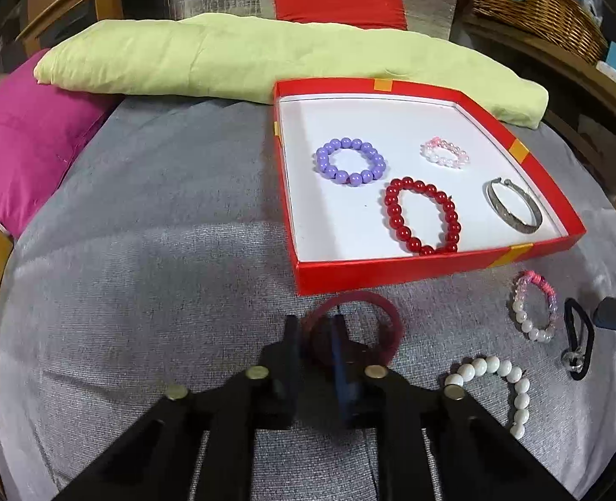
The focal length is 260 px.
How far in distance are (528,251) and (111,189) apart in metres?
0.347

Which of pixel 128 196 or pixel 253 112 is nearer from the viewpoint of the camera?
pixel 128 196

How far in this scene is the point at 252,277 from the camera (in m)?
0.142

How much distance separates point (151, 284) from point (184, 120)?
8.76 inches

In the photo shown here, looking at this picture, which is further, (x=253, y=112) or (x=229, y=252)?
(x=253, y=112)

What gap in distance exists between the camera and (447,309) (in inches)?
5.02

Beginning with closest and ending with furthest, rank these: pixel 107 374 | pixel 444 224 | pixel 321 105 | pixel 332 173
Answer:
pixel 107 374 < pixel 444 224 < pixel 332 173 < pixel 321 105

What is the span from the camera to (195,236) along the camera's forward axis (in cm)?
15.8

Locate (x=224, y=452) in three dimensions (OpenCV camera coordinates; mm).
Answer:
(-20, 47, 45)

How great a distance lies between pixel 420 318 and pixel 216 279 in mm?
114

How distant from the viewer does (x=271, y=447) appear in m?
0.089

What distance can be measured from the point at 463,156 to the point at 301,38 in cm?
25.6

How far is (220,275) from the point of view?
142mm

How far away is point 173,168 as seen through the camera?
205 mm

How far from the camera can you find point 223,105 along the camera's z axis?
0.277 m

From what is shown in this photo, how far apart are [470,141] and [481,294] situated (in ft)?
0.652

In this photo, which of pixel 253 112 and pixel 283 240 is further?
pixel 253 112

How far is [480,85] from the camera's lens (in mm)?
287

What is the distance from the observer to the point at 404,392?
6.7cm

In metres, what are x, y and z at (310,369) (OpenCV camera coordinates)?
(0.001, 0.056, 0.113)

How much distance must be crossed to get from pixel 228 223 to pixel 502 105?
45.2cm

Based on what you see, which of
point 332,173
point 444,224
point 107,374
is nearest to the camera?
point 107,374

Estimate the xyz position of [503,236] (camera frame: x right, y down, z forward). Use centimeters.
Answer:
(14.8, -1.1, 15.6)
